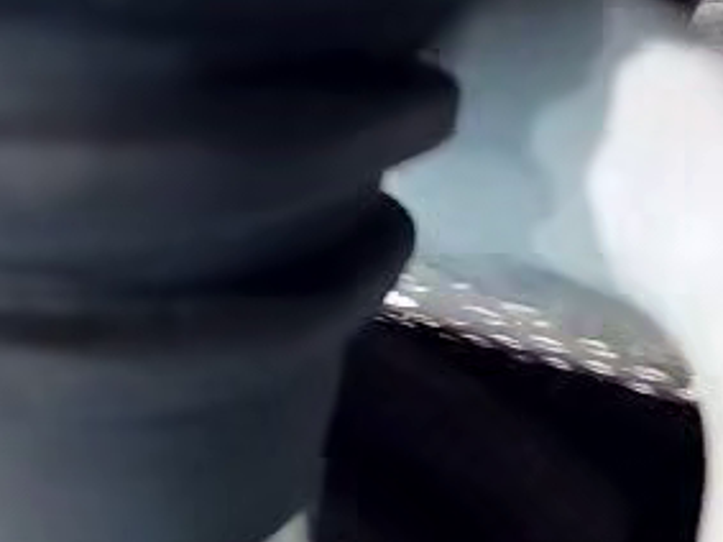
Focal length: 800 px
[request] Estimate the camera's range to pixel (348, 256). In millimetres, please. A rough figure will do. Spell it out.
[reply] eighty millimetres
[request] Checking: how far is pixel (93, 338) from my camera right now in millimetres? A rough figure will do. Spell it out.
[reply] seventy-four millimetres
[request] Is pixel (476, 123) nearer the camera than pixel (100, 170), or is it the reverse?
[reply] pixel (100, 170)
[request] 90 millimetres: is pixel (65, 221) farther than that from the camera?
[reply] nope
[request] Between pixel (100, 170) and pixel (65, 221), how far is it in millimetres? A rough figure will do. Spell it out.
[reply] five millimetres
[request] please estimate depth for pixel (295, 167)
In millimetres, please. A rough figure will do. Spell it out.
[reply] sixty-eight millimetres
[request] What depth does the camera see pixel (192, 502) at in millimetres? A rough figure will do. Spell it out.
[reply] eighty-seven millimetres
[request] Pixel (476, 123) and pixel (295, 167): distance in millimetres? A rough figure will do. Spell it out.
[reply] fifty-four millimetres
